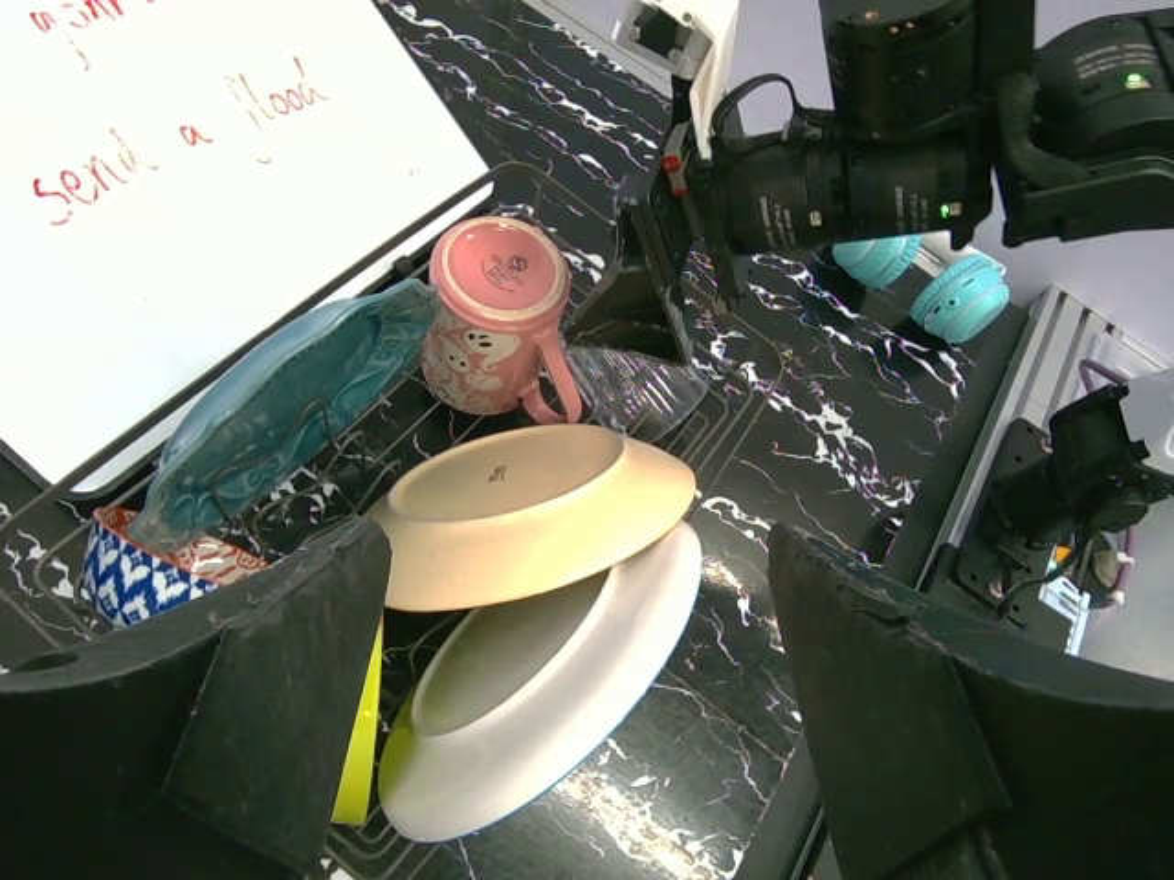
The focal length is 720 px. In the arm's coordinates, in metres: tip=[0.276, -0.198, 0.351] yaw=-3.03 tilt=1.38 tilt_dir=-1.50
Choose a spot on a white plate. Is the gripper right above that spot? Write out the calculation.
White plate: at (536, 677)
Where the gripper would land: (488, 699)
Error right in the picture ≈ 0.018 m
Error up in the picture ≈ 0.006 m
Picture right, in the arm's axes = (cos(yaw), sin(yaw)) = (cos(-3.03), sin(-3.03)) = (-0.994, -0.111)
Picture up, in the arm's axes = (-sin(yaw), cos(yaw)) = (0.111, -0.994)
Move = error right × picture right + error up × picture up = 0.018 × (-0.994, -0.111) + 0.006 × (0.111, -0.994) = (-0.017, -0.008) m
Goal = tip + move = (0.276, -0.198) + (-0.017, -0.008) = (0.259, -0.206) m
Distance to move = √((-0.017)² + (-0.008)²) = 0.019 m
Lined up (within 0.02 m)? 0.019 < 0.02, so yes
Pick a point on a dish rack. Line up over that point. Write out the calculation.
Dish rack: at (406, 426)
Where the gripper would land: (488, 699)
Error right in the picture ≈ -0.062 m
Error up in the picture ≈ 0.213 m
Picture right, in the arm's axes = (cos(yaw), sin(yaw)) = (cos(-3.03), sin(-3.03)) = (-0.994, -0.111)
Picture up, in the arm's axes = (-sin(yaw), cos(yaw)) = (0.111, -0.994)
Move = error right × picture right + error up × picture up = -0.062 × (-0.994, -0.111) + 0.213 × (0.111, -0.994) = (0.085, -0.205) m
Goal = tip + move = (0.276, -0.198) + (0.085, -0.205) = (0.361, -0.403) m
Distance to move = √(0.085² + (-0.205)²) = 0.222 m
Already lined up (within 0.02 m)? 0.222 ≥ 0.02, so no
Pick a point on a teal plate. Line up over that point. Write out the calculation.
Teal plate: at (299, 389)
Where the gripper would land: (488, 699)
Error right in the picture ≈ -0.115 m
Error up in the picture ≈ 0.168 m
Picture right, in the arm's axes = (cos(yaw), sin(yaw)) = (cos(-3.03), sin(-3.03)) = (-0.994, -0.111)
Picture up, in the arm's axes = (-sin(yaw), cos(yaw)) = (0.111, -0.994)
Move = error right × picture right + error up × picture up = -0.115 × (-0.994, -0.111) + 0.168 × (0.111, -0.994) = (0.133, -0.154) m
Goal = tip + move = (0.276, -0.198) + (0.133, -0.154) = (0.409, -0.352) m
Distance to move = √(0.133² + (-0.154)²) = 0.203 m
Already lined up (within 0.02 m)? 0.203 ≥ 0.02, so no
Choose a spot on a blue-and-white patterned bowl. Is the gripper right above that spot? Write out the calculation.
Blue-and-white patterned bowl: at (132, 585)
Where the gripper would land: (488, 699)
Error right in the picture ≈ -0.165 m
Error up in the picture ≈ 0.047 m
Picture right, in the arm's axes = (cos(yaw), sin(yaw)) = (cos(-3.03), sin(-3.03)) = (-0.994, -0.111)
Picture up, in the arm's axes = (-sin(yaw), cos(yaw)) = (0.111, -0.994)
Move = error right × picture right + error up × picture up = -0.165 × (-0.994, -0.111) + 0.047 × (0.111, -0.994) = (0.169, -0.028) m
Goal = tip + move = (0.276, -0.198) + (0.169, -0.028) = (0.445, -0.226) m
Distance to move = √(0.169² + (-0.028)²) = 0.171 m
Lined up (within 0.02 m)? 0.171 ≥ 0.02, so no
